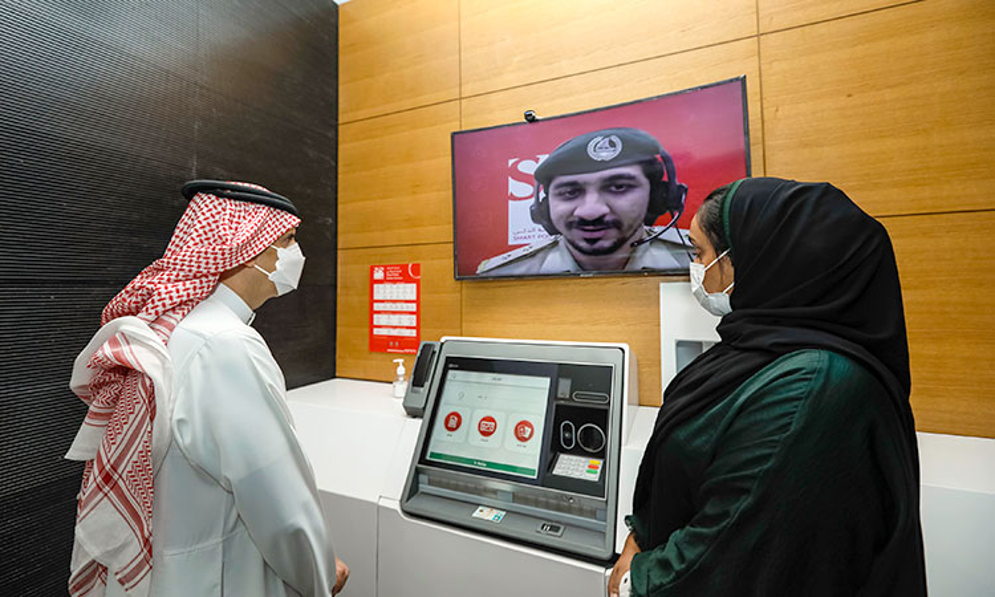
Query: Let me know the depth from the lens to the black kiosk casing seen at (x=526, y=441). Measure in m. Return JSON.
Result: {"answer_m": 1.161}
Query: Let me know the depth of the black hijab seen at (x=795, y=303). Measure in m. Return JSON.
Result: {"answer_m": 0.756}
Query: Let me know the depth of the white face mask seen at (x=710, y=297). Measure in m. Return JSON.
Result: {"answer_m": 0.939}
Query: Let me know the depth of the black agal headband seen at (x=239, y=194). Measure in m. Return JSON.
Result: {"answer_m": 1.066}
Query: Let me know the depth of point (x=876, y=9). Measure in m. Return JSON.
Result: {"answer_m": 1.250}
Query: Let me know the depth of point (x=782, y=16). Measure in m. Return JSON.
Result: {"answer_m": 1.329}
